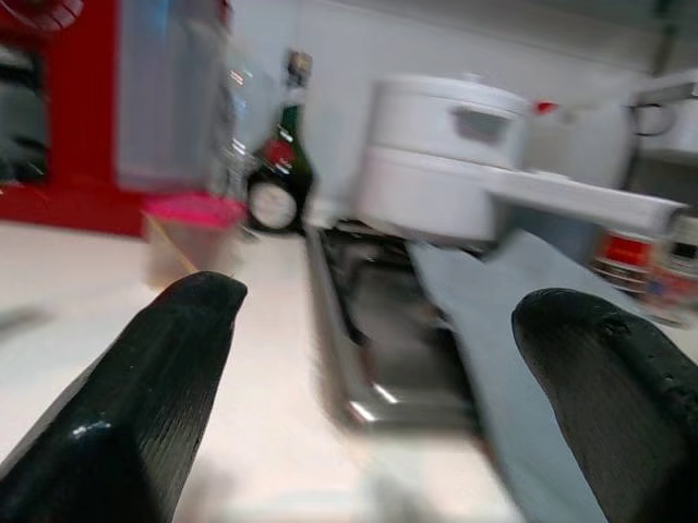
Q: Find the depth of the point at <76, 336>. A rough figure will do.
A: 250 millimetres
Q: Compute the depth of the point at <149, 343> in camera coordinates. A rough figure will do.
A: 65 millimetres
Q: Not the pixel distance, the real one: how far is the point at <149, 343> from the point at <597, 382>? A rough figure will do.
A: 72 millimetres
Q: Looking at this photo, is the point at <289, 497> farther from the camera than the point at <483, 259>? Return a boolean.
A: false
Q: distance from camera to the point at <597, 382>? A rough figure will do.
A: 73 millimetres
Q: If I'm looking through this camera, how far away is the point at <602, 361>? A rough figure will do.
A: 72 millimetres
